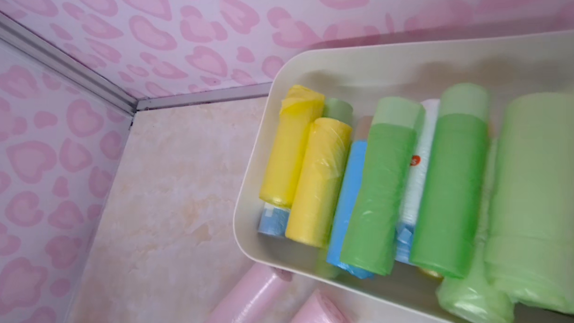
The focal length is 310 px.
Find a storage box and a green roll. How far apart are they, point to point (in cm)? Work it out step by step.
Storage box: pixel (516, 66), depth ~ 32.4 cm
Green roll: pixel (451, 197), depth ~ 24.5 cm
Gap in the image plane ~ 15.9 cm
Depth gap = 32.4 - 24.5 = 7.9 cm
Distance = sqrt(gap in the image plane**2 + depth gap**2) = sqrt(15.9**2 + 7.9**2) = 17.8 cm
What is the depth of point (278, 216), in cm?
38.4
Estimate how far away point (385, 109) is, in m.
0.290
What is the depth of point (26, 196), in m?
0.571
